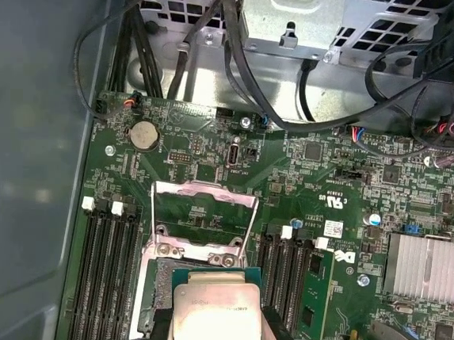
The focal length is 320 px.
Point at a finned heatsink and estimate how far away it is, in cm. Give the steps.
Pixel: (417, 265)
Opposite edges: (417, 298), (426, 238)
Size in the image = sqrt((426 - 417)**2 + (298 - 238)**2) = 61 px
Real size ~ 4.1 cm
Depth = focal length * real size / size in the image = 320 * 4.1 / 61 = 21.5 cm
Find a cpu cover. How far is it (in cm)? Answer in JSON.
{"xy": [203, 187], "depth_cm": 22.1}
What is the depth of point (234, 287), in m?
0.15
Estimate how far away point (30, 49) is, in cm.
14.9
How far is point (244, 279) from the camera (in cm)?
15.8
